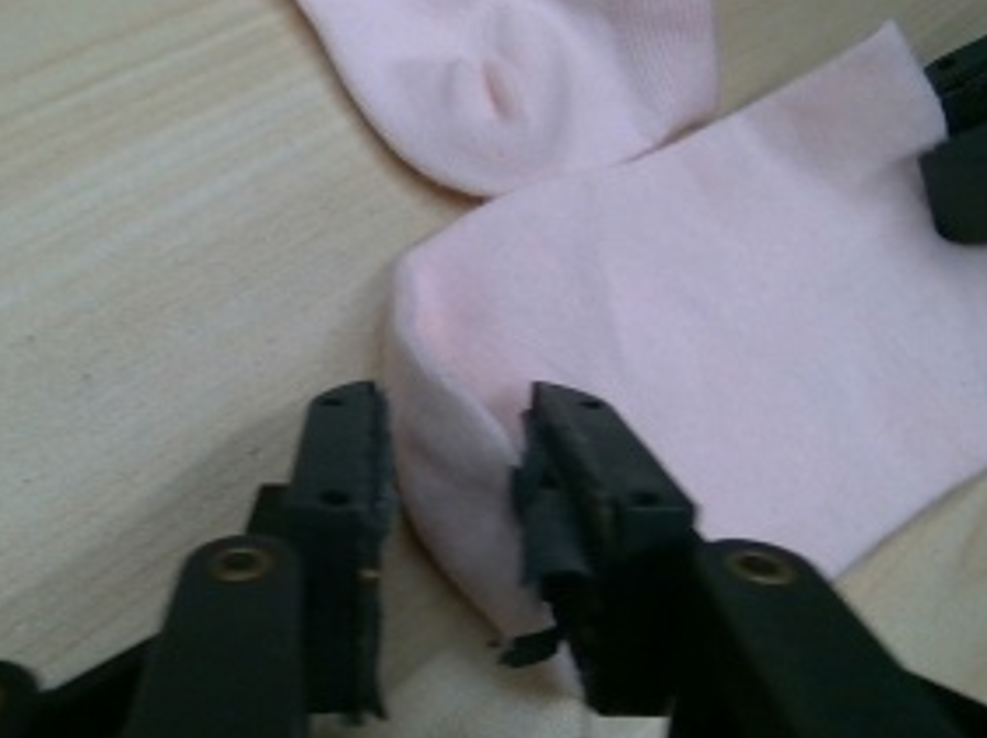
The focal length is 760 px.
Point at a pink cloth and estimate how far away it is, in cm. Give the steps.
Position in the image: (827, 355)
Edge pixels: (652, 155), (835, 572)
Apparent size = √((835 - 652)² + (572 - 155)²) = 455 px
Actual size ≈ 8.3 cm
Distance from the camera = focal length × actual size / apparent size = 760 × 8.3 / 455 = 13.9 cm
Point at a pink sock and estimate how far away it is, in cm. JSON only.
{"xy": [519, 85], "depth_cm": 13.8}
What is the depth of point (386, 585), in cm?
11.0
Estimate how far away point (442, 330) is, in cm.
10.5
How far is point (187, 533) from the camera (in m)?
0.107
